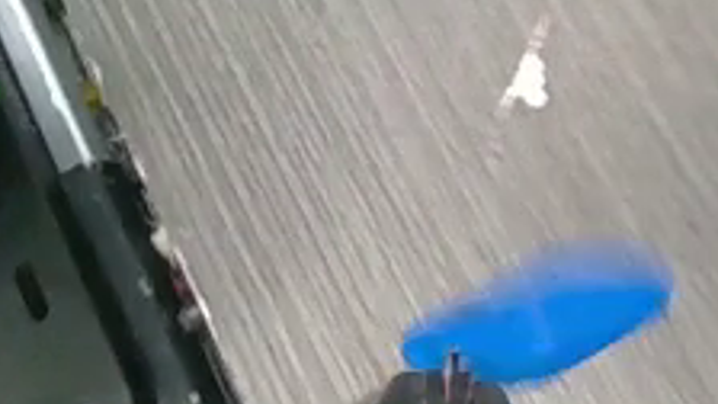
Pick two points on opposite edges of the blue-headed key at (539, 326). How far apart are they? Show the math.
True span: about 2.6 cm
Opposite edges: (511, 272), (565, 374)
Apparent span = sqrt((565 - 511)^2 + (374 - 272)^2) = 115 px
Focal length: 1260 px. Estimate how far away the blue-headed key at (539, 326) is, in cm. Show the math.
Depth = focal length * true span / apparent span = 1260 * 2.6 / 115 = 28.5 cm
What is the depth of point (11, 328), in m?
0.32
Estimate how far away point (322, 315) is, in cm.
30.0
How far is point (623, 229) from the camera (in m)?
0.27
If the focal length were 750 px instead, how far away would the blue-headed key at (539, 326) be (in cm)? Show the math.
Depth = focal length * true span / apparent span = 750 * 2.6 / 115 = 17.0 cm
